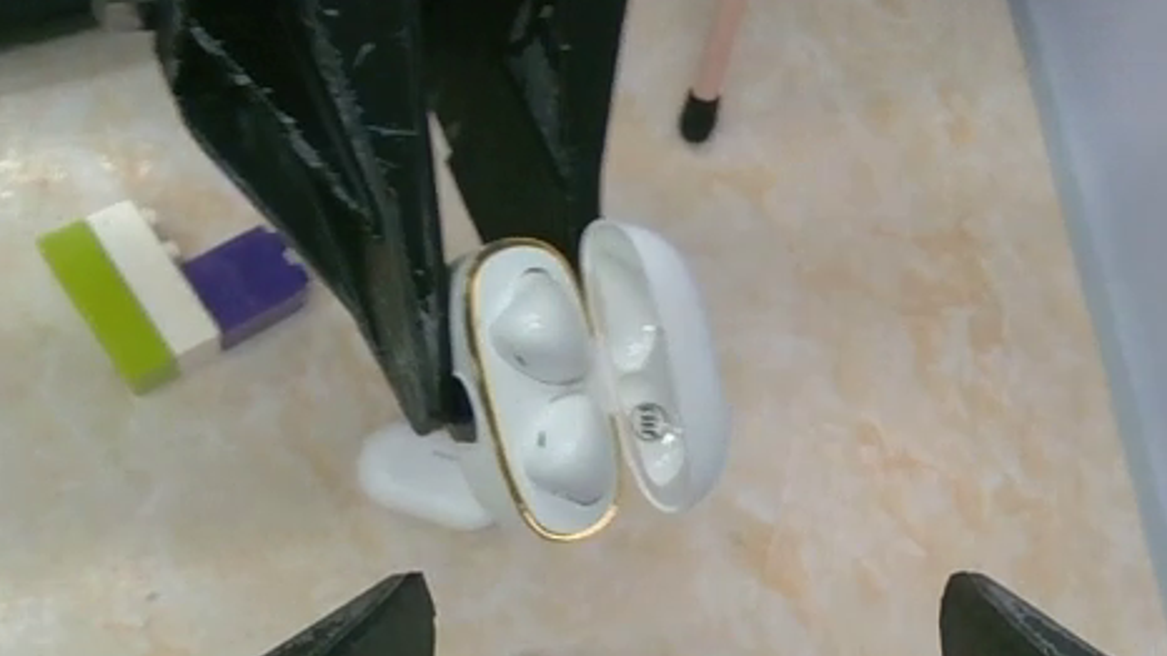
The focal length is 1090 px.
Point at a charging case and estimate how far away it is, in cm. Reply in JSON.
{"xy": [579, 344], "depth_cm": 18.2}
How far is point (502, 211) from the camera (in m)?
0.209
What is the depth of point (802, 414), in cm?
57.0
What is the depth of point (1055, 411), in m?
0.639
